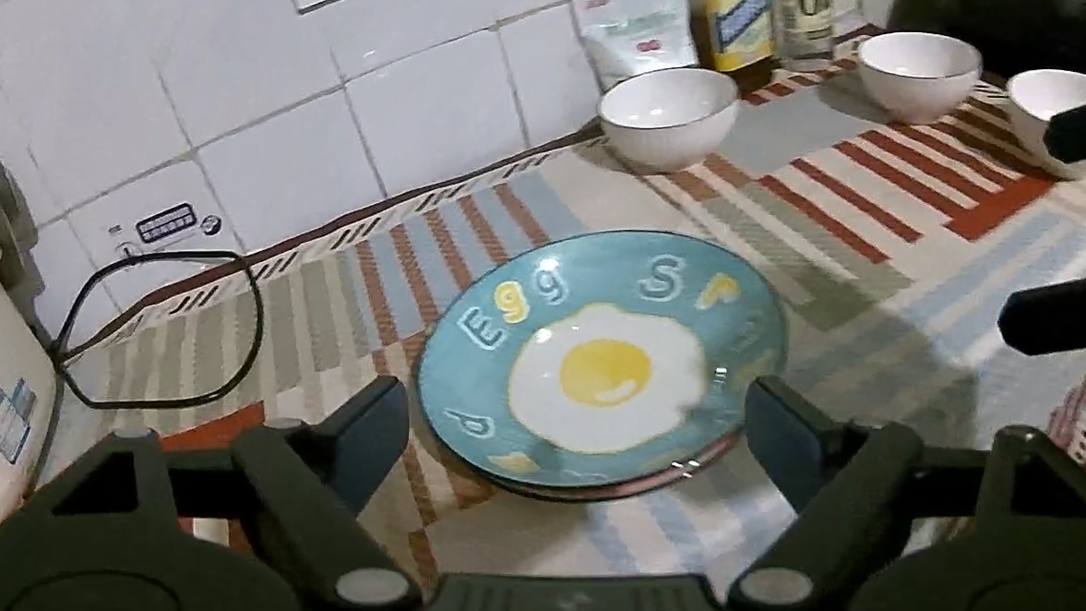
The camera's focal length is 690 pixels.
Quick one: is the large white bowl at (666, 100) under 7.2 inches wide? Yes.
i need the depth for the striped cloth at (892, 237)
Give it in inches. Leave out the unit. 17.9
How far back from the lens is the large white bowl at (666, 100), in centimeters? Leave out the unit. 62.3
